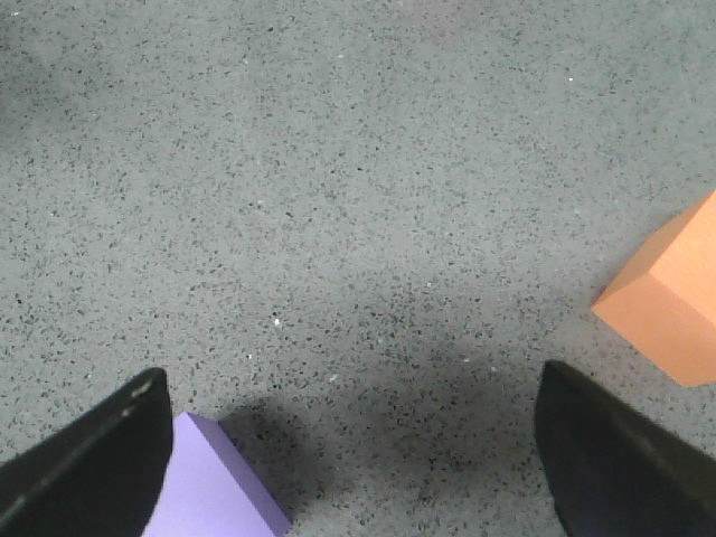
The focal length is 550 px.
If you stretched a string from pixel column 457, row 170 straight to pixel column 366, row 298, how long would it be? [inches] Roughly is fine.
They're about 4 in apart.
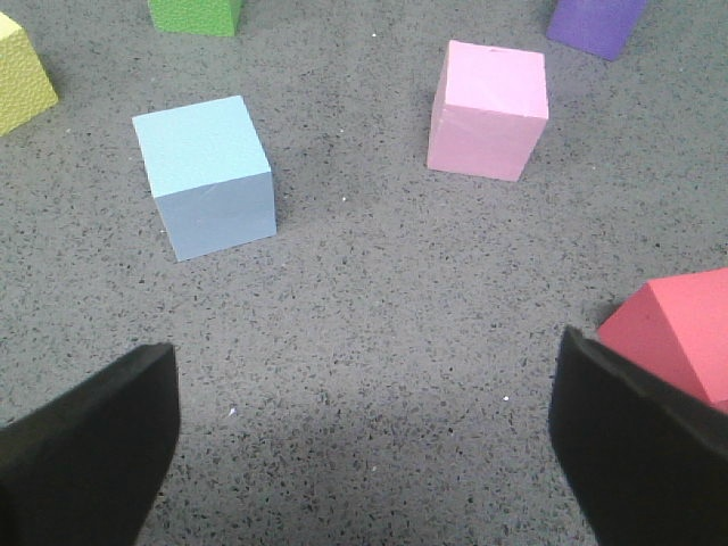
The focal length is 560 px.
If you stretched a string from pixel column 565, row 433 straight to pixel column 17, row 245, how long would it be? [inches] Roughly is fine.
They're about 13 in apart.
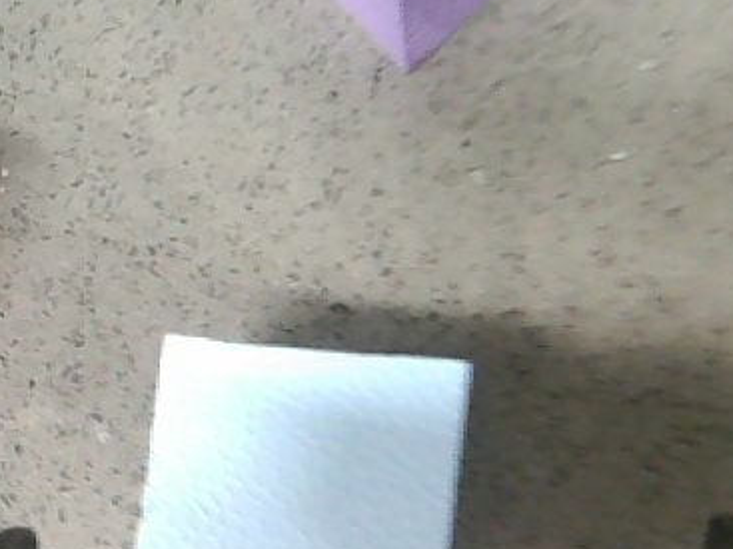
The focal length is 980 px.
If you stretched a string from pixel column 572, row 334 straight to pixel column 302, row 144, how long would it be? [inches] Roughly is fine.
They're about 3 in apart.
